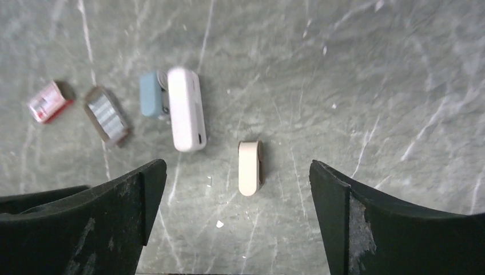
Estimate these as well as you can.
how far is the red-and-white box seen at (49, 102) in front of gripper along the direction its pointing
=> about 20.2 centimeters
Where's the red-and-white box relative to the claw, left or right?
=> left
